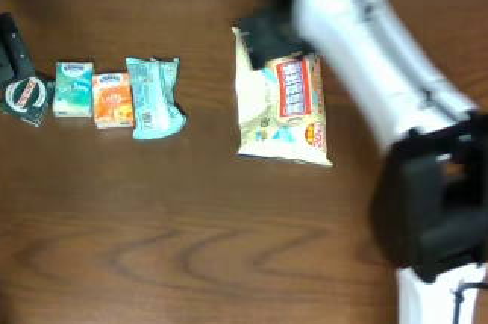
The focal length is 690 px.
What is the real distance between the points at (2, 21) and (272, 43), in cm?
31.4
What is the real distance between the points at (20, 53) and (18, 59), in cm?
0.6
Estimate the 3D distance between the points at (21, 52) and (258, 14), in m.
0.295
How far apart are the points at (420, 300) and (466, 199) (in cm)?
10.1
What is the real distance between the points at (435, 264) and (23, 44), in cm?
41.8
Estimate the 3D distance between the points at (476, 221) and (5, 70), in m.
0.427
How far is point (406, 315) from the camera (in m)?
0.631
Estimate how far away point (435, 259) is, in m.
0.544
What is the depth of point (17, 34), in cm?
67.1
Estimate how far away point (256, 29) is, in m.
0.813
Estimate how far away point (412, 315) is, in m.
0.617
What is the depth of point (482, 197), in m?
0.540
